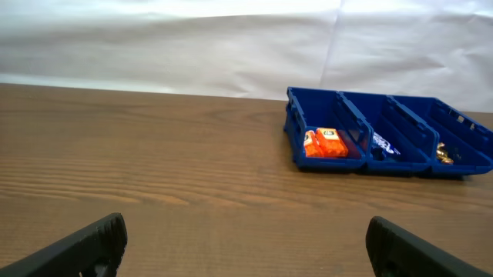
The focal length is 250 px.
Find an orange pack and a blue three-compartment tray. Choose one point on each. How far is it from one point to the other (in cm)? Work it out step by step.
Orange pack: pixel (334, 149), depth ≈ 38.5 cm
Blue three-compartment tray: pixel (417, 122), depth ≈ 38.7 cm
Difference in the image plane ≈ 13.7 cm
Depth difference = 38.7 − 38.5 = 0.2 cm
Total distance = √(difference in the image plane² + depth difference²) = √(13.7² + 0.2²) = 13.7 cm
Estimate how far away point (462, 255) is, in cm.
28.2
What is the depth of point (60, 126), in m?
0.447
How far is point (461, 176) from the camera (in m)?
0.410
